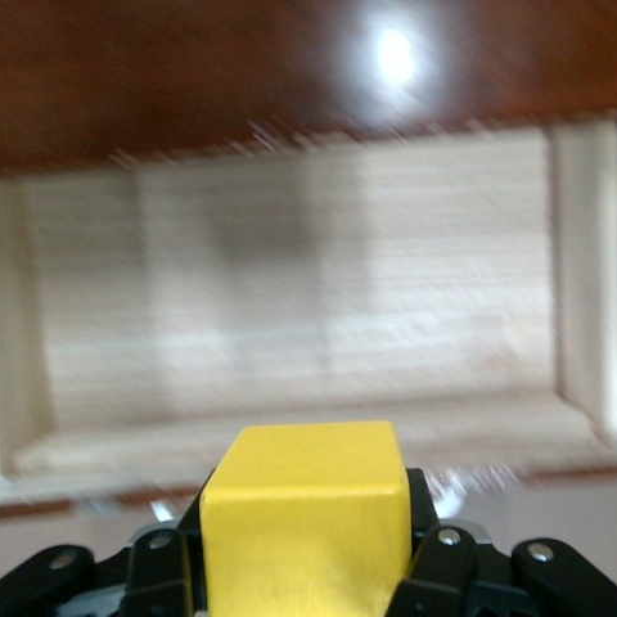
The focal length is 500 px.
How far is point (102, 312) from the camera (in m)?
0.287
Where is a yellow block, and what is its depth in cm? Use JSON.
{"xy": [305, 501], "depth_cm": 12.0}
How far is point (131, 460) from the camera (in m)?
0.253
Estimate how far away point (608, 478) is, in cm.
22.7
